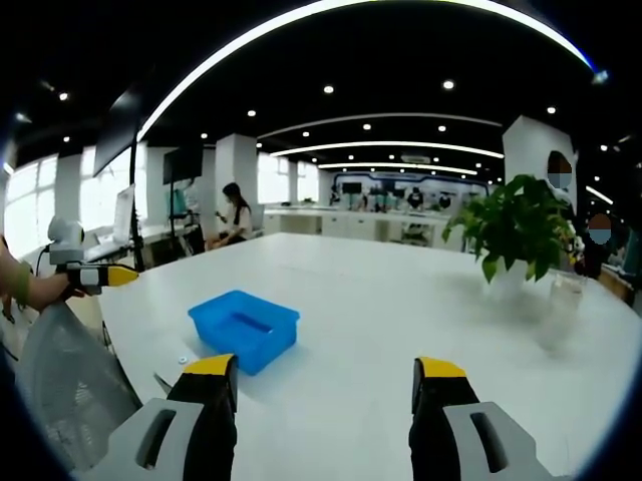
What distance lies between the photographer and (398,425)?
0.564ft

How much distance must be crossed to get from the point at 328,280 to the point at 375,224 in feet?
7.543

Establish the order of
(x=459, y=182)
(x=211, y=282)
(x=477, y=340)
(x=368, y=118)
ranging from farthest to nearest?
(x=459, y=182) → (x=368, y=118) → (x=211, y=282) → (x=477, y=340)

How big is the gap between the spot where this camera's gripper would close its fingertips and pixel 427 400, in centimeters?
6.8

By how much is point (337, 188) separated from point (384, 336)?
211.77 inches

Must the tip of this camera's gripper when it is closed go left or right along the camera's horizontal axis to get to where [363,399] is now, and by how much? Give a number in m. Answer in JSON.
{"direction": "right", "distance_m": 0.046}

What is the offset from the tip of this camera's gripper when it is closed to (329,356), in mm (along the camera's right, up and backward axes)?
(5, -93, -178)

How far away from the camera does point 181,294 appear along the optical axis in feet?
1.553

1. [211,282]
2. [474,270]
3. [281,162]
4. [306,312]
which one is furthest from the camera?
[281,162]

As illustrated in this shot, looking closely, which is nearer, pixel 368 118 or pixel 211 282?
pixel 211 282

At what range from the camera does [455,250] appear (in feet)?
7.535

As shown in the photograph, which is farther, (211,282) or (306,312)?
(211,282)

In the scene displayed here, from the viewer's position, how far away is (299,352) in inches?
12.24

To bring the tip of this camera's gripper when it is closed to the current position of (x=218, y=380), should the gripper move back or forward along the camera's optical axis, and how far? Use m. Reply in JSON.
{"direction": "back", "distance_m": 0.022}

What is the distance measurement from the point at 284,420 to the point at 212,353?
0.172 metres

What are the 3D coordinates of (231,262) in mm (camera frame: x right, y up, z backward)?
(-356, -21, -764)

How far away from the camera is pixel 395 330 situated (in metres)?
0.366

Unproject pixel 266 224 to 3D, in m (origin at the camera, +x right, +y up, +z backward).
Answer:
(-0.963, 0.533, -3.451)

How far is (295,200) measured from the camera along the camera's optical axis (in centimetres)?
559.5

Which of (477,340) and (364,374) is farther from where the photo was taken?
(477,340)

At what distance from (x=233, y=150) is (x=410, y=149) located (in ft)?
13.166

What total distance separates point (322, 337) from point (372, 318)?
0.391ft

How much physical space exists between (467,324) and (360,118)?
406.9 cm

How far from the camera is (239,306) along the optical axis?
1.316ft

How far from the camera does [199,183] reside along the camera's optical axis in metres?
3.962

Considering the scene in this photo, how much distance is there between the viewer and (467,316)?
0.384 meters

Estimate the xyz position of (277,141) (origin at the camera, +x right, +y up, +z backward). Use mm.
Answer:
(-1165, 2899, -4692)
